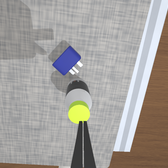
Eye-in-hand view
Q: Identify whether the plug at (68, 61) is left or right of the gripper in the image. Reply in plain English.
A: To center on the plug at (68, 61), the arm must translate left.
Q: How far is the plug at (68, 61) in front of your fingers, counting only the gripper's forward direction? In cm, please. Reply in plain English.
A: For the fingertips to be even with the plug at (68, 61), the arm must advance 12.4 cm.
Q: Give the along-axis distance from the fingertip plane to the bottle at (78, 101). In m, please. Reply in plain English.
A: Looking down the gripper's axis, the fingertips are behind the bottle at (78, 101) by 0.068 m.
